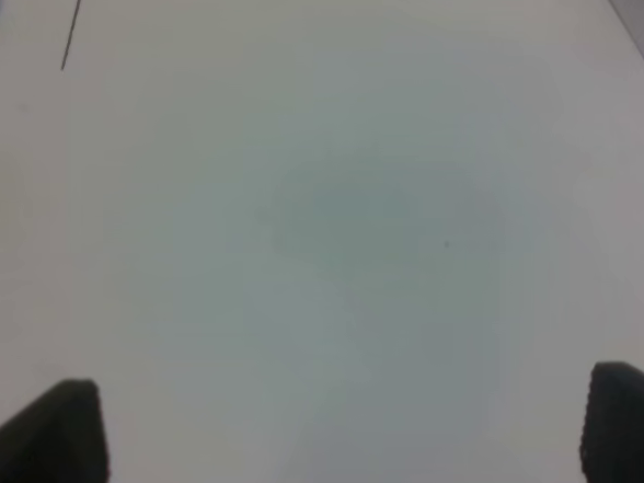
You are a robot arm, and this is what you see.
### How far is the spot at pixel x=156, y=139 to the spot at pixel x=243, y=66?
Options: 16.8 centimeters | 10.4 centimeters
10.4 centimeters

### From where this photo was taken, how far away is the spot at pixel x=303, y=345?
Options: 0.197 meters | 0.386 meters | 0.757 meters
0.386 meters

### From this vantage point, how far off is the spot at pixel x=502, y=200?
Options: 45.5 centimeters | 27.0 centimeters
45.5 centimeters

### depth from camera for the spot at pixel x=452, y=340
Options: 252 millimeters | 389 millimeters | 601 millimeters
389 millimeters

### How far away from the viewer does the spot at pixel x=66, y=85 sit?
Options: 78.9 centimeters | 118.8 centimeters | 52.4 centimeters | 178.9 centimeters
52.4 centimeters

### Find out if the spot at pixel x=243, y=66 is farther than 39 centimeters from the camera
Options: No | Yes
Yes

